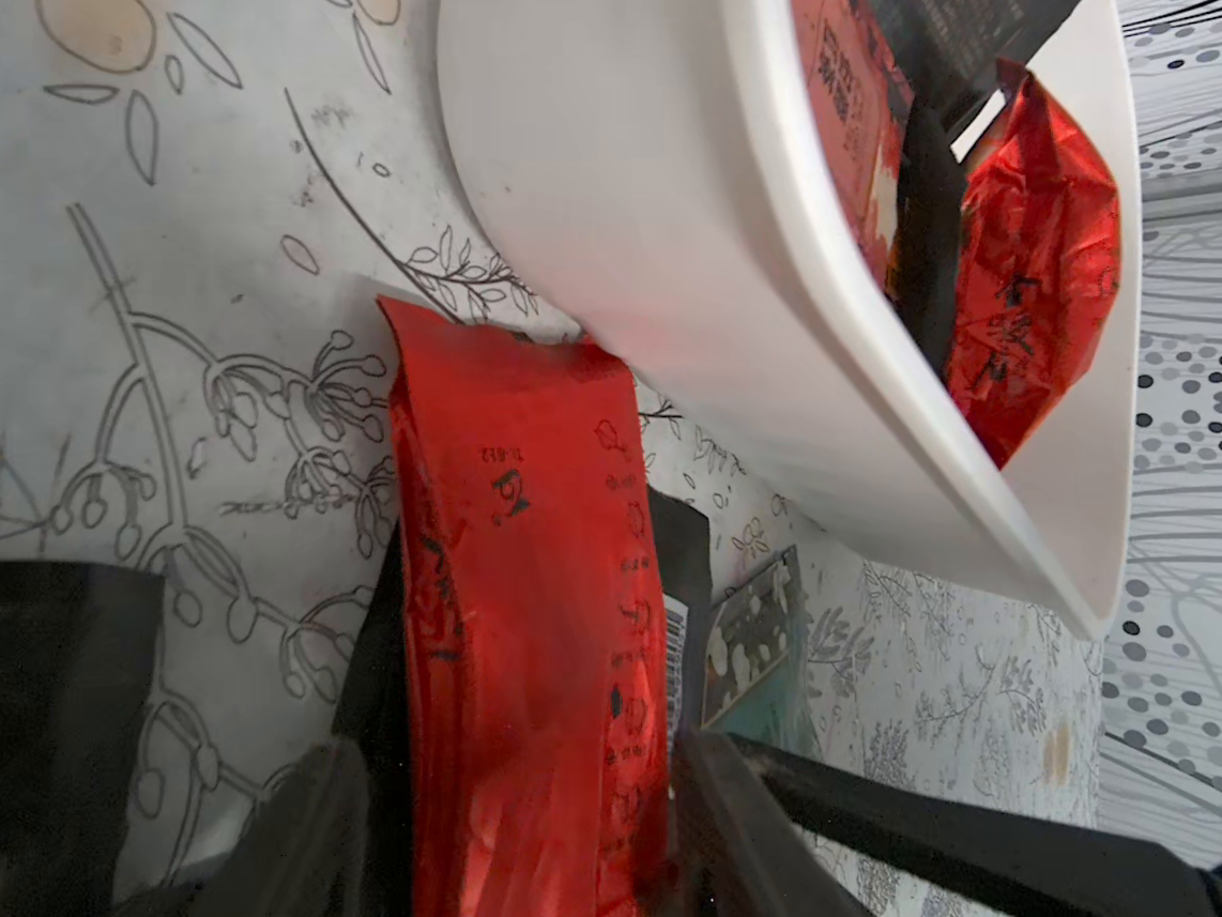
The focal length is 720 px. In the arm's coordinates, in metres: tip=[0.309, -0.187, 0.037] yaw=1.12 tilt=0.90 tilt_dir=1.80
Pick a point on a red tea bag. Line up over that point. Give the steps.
Red tea bag: pixel (525, 578)
Spot straight below the gripper: (501, 765)
Gap right in the image ≈ 0.007 m
Gap up in the image ≈ 0.021 m
Image right, in the arm's axes = (cos(yaw), sin(yaw)) = (cos(1.12), sin(1.12)) = (0.436, 0.900)
Image up, in the arm's axes = (-sin(yaw), cos(yaw)) = (-0.900, 0.436)
Move = gap right × image right + gap up × image up = 0.007 × (0.436, 0.900) + 0.021 × (-0.900, 0.436) = (-0.016, 0.015) m
Target = tip + move = (0.309, -0.187) + (-0.016, 0.015) = (0.293, -0.172) m
Length of the move = √((-0.016)² + 0.015²) = 0.022 m
Lined up before moving (within 0.02 m)? 0.022 ≥ 0.02, so no
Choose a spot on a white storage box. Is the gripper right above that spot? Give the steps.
White storage box: pixel (579, 101)
Spot straight below the gripper: (501, 765)
Gap right in the image ≈ -0.001 m
Gap up in the image ≈ 0.080 m
Image right, in the arm's axes = (cos(yaw), sin(yaw)) = (cos(1.12), sin(1.12)) = (0.436, 0.900)
Image up, in the arm's axes = (-sin(yaw), cos(yaw)) = (-0.900, 0.436)
Move = gap right × image right + gap up × image up = -0.001 × (0.436, 0.900) + 0.080 × (-0.900, 0.436) = (-0.072, 0.034) m
Target = tip + move = (0.309, -0.187) + (-0.072, 0.034) = (0.237, -0.153) m
Length of the move = √((-0.072)² + 0.034²) = 0.080 m
Lined up (within 0.02 m)? 0.080 ≥ 0.02, so no
